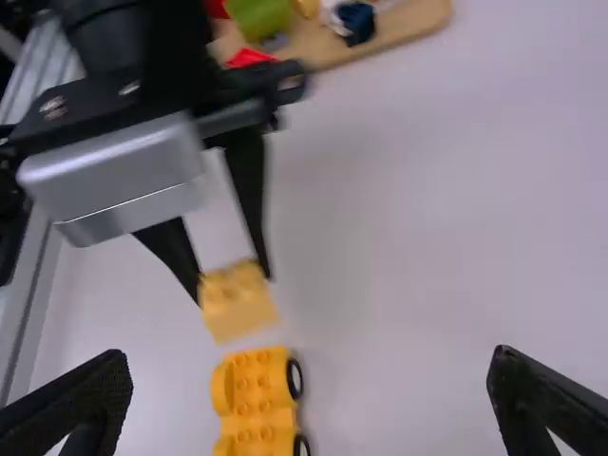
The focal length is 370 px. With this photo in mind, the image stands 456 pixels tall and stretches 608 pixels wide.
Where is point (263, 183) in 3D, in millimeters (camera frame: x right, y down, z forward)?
(-19, -22, 171)

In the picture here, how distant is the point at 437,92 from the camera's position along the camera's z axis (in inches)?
13.84

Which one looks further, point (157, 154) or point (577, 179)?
point (577, 179)

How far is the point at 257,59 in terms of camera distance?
1.392 feet

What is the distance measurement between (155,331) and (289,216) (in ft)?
0.510

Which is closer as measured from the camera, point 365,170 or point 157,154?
point 157,154

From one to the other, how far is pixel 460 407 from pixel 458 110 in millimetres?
247

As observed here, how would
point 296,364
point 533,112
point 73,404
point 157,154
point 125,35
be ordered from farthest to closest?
point 533,112 → point 296,364 → point 125,35 → point 157,154 → point 73,404

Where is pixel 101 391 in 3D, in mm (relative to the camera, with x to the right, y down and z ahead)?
(-46, 36, 82)

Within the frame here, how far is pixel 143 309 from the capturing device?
0.340 meters

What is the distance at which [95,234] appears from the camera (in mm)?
127

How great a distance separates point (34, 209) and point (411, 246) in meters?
0.384

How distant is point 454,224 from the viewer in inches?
11.39

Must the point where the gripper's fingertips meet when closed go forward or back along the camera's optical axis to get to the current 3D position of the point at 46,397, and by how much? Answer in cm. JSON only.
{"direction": "back", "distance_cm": 2.7}

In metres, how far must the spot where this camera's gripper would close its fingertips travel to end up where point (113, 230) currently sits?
0.082

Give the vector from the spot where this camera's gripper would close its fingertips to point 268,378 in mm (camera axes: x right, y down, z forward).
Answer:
(-26, 64, 156)

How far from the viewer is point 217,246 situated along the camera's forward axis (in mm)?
347

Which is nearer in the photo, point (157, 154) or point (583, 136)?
point (157, 154)

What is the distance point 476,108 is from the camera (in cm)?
33.1

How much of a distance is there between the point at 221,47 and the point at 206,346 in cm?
37.8

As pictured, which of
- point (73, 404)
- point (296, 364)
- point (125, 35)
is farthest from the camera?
point (296, 364)

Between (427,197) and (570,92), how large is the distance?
0.152m

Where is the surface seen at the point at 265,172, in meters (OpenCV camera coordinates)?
(-0.018, -0.027, 0.168)

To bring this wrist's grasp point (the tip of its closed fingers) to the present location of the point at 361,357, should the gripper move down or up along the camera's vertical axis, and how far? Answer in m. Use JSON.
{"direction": "down", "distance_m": 0.054}

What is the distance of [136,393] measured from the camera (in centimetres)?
30.5

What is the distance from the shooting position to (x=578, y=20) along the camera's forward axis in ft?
1.124

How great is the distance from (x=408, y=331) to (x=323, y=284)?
74mm
